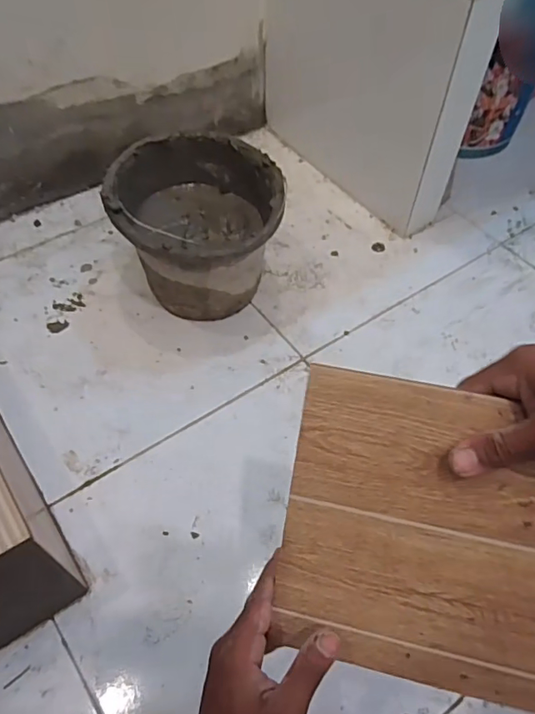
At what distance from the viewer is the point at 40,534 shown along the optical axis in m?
0.63

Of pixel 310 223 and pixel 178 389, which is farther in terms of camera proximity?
pixel 310 223

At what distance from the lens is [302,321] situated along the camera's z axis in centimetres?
90.1

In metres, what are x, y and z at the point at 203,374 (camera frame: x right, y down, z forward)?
(-0.101, 0.031, 0.822)

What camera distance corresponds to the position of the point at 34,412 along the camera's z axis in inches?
30.46

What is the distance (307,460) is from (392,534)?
0.08 m

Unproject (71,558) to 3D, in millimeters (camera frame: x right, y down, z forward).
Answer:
(-252, 259, 632)

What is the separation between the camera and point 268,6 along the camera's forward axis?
1081 millimetres

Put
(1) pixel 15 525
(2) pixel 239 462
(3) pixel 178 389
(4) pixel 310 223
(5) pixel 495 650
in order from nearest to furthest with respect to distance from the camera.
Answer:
(5) pixel 495 650 → (1) pixel 15 525 → (2) pixel 239 462 → (3) pixel 178 389 → (4) pixel 310 223

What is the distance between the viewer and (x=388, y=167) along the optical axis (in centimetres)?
104.9

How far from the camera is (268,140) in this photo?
48.89 inches

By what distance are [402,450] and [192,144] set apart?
743 mm

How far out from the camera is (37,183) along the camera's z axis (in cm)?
104.9

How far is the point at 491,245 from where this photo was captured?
103.8 cm

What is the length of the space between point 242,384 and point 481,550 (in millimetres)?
523

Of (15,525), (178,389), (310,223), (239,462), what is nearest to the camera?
(15,525)

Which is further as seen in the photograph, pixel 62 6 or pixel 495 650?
pixel 62 6

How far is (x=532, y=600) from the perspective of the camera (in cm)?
33.1

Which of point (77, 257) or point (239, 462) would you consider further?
point (77, 257)

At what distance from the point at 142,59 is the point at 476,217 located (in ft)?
2.40

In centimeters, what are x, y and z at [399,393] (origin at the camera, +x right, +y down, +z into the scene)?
(8.6, 2.5, 33.0)

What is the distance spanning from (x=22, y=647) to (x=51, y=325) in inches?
20.07

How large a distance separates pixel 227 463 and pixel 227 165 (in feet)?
1.61
